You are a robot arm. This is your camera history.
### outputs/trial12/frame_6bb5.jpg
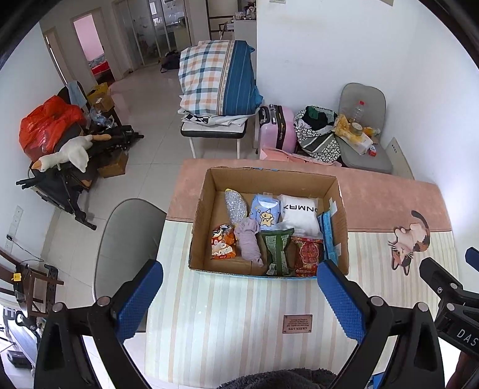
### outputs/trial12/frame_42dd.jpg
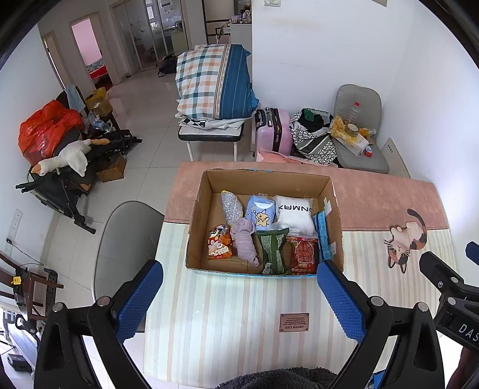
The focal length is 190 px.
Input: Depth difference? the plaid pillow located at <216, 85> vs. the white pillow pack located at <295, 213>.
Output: About 56.6 centimeters.
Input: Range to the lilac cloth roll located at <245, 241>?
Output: About 42.6 centimeters.
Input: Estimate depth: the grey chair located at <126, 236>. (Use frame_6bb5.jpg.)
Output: About 40.8 centimeters.
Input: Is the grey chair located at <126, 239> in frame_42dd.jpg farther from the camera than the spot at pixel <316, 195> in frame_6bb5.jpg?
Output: No.
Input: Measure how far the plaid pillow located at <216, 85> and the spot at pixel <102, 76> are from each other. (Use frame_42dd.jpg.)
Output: About 420.0 centimeters.
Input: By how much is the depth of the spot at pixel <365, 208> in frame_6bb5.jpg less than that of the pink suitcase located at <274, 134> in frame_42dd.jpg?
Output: 57.2 centimeters.
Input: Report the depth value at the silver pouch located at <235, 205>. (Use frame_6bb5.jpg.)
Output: About 47.9 centimeters.
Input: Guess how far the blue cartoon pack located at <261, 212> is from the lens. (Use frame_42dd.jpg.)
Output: About 49.6 centimeters.
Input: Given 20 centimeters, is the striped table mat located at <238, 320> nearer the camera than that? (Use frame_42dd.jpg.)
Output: No.
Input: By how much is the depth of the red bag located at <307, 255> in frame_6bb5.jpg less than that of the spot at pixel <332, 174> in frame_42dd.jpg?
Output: 19.0 centimeters.
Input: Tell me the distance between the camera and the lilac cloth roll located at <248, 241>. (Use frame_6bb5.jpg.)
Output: About 41.8 centimeters.
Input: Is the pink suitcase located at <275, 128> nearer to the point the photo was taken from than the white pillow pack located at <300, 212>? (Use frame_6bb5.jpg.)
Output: No.
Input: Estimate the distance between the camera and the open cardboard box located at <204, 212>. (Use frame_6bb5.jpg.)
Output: About 44.3 centimeters.
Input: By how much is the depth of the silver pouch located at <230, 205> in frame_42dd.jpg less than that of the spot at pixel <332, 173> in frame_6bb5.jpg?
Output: 8.9 centimeters.
